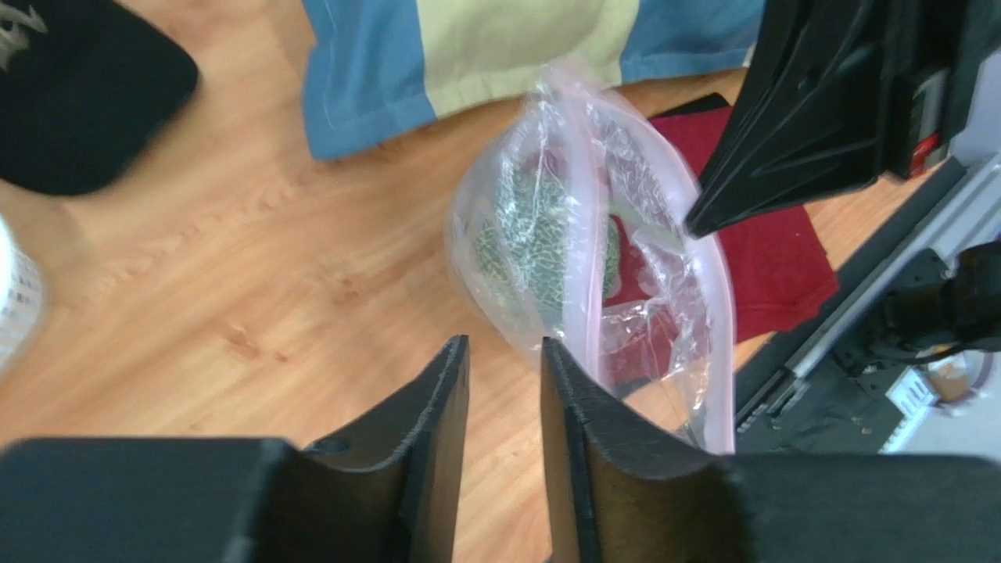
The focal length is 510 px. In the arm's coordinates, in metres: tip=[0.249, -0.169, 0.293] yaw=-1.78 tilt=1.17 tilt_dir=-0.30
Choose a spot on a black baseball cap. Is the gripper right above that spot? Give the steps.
Black baseball cap: pixel (98, 77)
Spot straight below the gripper: (436, 404)
Error right in the picture ~ -0.271 m
Error up in the picture ~ 0.235 m
Picture right, in the arm's axes = (cos(yaw), sin(yaw)) = (cos(-1.78), sin(-1.78)) = (-0.208, -0.978)
Picture up, in the arm's axes = (-sin(yaw), cos(yaw)) = (0.978, -0.208)
Move = error right * picture right + error up * picture up = -0.271 * (-0.208, -0.978) + 0.235 * (0.978, -0.208) = (0.286, 0.216) m
Target = tip + move = (0.249, -0.169) + (0.286, 0.216) = (0.535, 0.047) m
Distance to move = sqrt(0.286**2 + 0.216**2) = 0.358 m
Lined up (within 0.02 m)? 0.358 >= 0.02, so no
